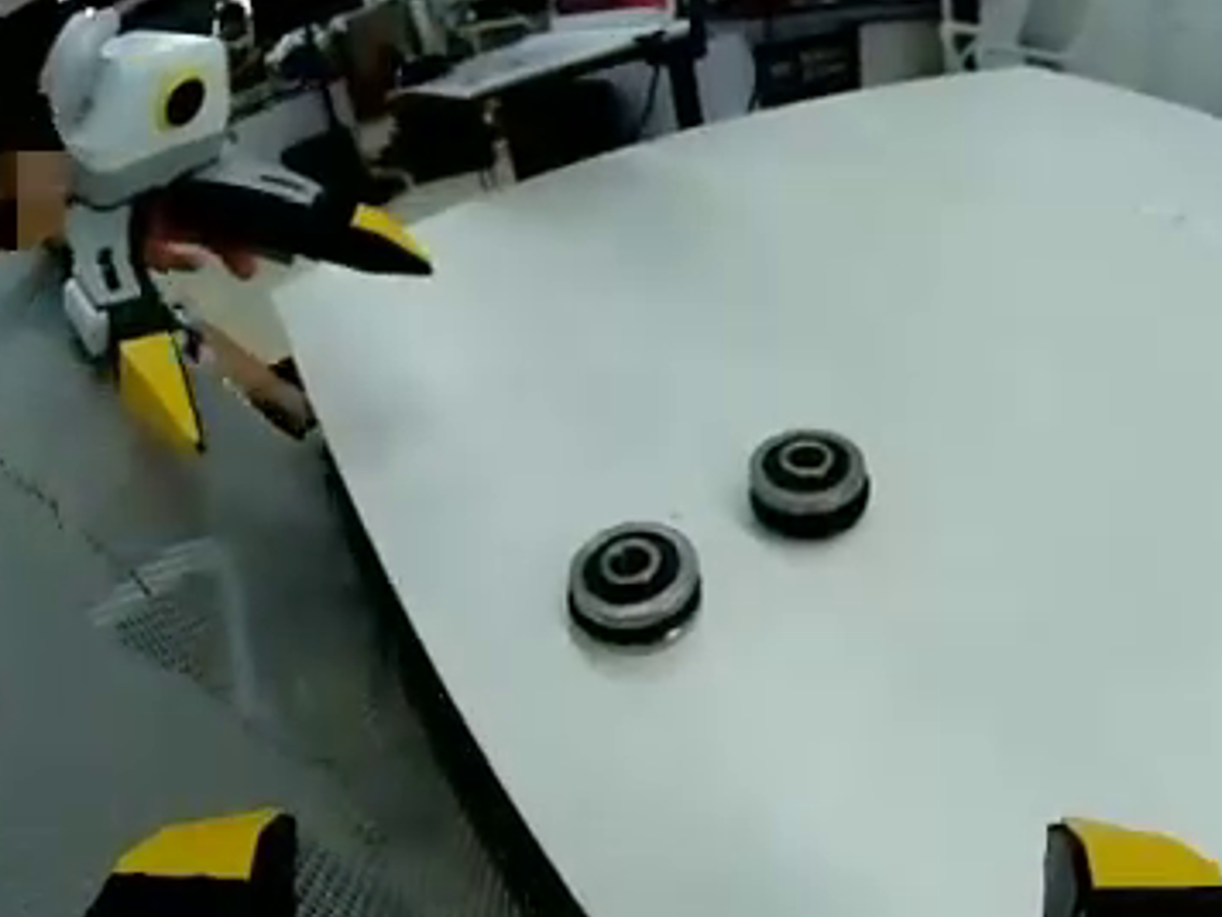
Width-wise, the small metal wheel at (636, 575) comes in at 40 mm.
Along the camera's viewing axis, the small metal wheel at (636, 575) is 216 mm out.
